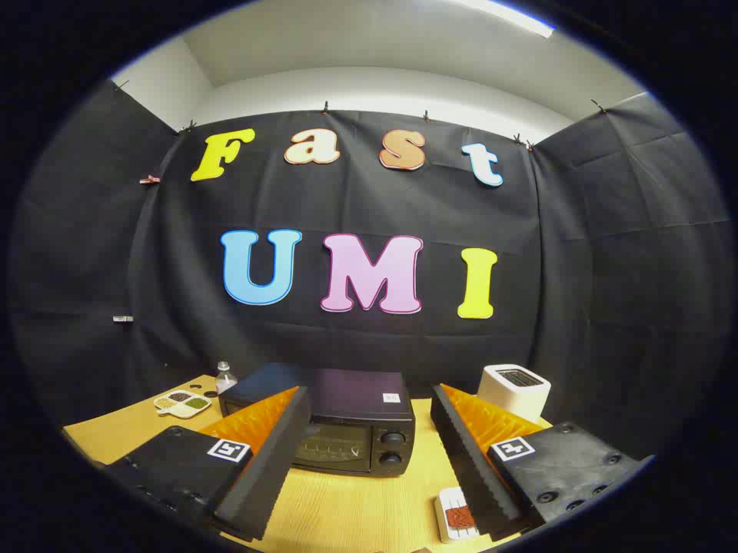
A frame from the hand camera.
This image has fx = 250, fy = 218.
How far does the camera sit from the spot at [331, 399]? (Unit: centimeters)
approximately 37.1 centimeters

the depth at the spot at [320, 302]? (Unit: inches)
approximately 33.5 inches

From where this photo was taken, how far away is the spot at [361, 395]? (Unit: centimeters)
approximately 39.3 centimeters

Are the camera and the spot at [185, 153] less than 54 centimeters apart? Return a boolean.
false

